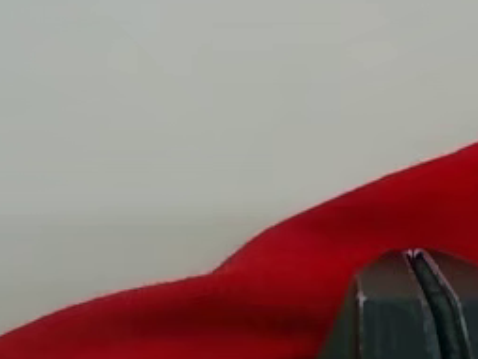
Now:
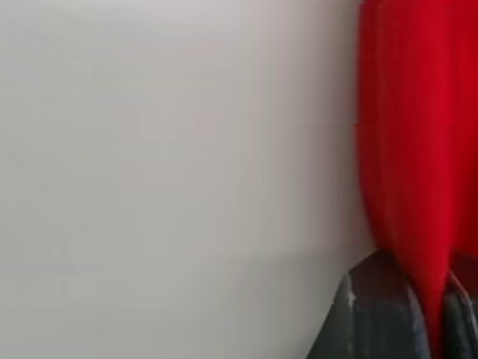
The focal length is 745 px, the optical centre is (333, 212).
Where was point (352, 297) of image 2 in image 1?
on the gripper
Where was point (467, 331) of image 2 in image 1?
on the gripper
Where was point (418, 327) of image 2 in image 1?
on the gripper
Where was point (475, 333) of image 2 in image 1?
on the gripper
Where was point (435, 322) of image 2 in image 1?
on the gripper
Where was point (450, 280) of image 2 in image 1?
on the gripper
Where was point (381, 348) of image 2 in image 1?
on the gripper
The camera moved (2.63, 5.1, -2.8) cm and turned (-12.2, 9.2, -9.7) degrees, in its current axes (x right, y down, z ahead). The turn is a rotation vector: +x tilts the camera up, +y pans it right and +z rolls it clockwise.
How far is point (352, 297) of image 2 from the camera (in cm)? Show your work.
Same point in image 1: it moves with the camera, so can't triangulate
Depth ≈ 7.4 cm
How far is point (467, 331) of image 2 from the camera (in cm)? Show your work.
Same point in image 1: it moves with the camera, so can't triangulate
Depth ≈ 7.1 cm
